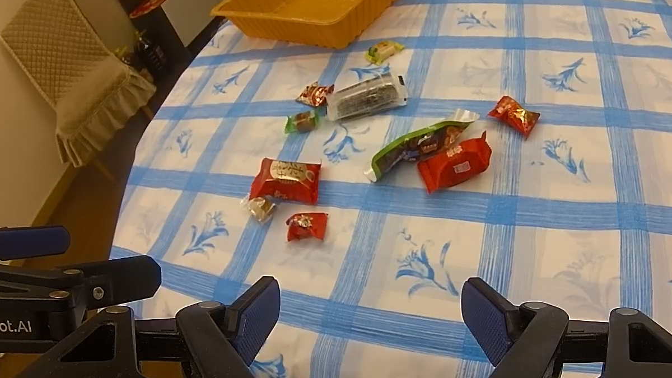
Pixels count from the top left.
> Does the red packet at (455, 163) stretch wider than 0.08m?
No.
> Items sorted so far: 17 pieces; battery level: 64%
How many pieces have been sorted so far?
So far, 17 pieces have been sorted.
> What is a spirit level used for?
Checking that a surface is level
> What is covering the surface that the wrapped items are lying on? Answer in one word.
Tablecloth
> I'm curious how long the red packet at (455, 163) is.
0.066m.
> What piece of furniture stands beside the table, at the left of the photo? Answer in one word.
Chair
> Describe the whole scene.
Several small wrapped items, many of them in shiny red wrappers, are scattered over a white and blue patterned cloth. A yellow-orange plastic container sits at the far edge, and a chair with a beige cover is off to the left. Dark gripper parts show along the bottom of the view.
